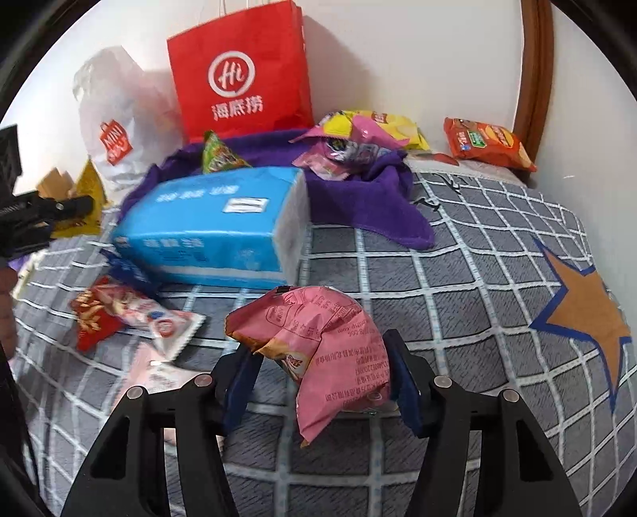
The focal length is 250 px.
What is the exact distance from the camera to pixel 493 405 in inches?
2.35

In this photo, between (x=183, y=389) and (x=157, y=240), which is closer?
(x=183, y=389)

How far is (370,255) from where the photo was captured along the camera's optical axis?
0.188 meters

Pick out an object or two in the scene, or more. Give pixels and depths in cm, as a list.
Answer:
- crumpled pink snack bag (322,350): 7.9 cm
- purple towel (358,198): 19.8 cm

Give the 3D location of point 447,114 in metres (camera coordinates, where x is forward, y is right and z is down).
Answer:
(0.383, 0.254, -0.323)

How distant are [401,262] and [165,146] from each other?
18.45 inches

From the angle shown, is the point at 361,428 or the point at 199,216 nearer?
the point at 361,428

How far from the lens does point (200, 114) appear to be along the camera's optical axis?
0.332 m

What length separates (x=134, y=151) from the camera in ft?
1.073

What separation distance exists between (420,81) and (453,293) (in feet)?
1.437

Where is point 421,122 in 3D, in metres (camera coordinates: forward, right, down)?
(0.409, 0.200, -0.304)

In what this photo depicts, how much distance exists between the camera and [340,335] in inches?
3.30

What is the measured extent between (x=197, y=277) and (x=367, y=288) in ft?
0.405

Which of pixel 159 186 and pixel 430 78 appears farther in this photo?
pixel 430 78

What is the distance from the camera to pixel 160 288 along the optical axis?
0.173 metres

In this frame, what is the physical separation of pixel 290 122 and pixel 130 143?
0.315 m

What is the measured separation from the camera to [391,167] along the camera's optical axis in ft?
0.723

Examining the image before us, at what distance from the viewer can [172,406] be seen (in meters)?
0.062
